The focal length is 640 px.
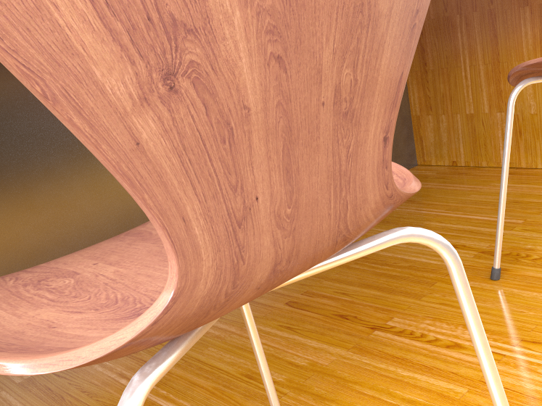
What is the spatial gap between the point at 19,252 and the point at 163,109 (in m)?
1.07

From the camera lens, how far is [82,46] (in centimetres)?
26

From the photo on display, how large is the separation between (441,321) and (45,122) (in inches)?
33.2

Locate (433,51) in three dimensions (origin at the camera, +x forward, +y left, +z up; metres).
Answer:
(1.97, -0.50, 0.46)

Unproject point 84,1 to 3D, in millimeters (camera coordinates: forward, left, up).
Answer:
(259, 75, 81)

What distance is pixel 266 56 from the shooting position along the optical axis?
0.33 meters

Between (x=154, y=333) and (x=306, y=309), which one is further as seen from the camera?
(x=306, y=309)

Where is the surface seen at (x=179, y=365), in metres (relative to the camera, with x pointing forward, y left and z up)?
(1.11, 0.16, -0.28)

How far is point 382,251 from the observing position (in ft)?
4.77

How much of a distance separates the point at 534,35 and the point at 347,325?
1.06 metres

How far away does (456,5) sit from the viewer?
1.87m

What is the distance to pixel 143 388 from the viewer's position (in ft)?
1.08

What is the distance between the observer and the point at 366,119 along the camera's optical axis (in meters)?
0.40

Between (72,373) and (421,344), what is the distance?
62cm

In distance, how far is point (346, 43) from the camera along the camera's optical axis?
37cm

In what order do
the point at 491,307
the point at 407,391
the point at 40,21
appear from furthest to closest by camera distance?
1. the point at 491,307
2. the point at 407,391
3. the point at 40,21

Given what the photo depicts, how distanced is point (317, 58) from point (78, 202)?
42.5 inches

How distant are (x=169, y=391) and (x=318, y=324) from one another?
294 mm

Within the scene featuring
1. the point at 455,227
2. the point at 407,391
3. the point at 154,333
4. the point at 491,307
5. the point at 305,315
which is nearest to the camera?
the point at 154,333

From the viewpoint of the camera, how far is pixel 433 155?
209cm

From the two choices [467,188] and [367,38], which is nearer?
[367,38]

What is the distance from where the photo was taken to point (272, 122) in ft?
1.12

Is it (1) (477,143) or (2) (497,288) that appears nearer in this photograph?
(2) (497,288)
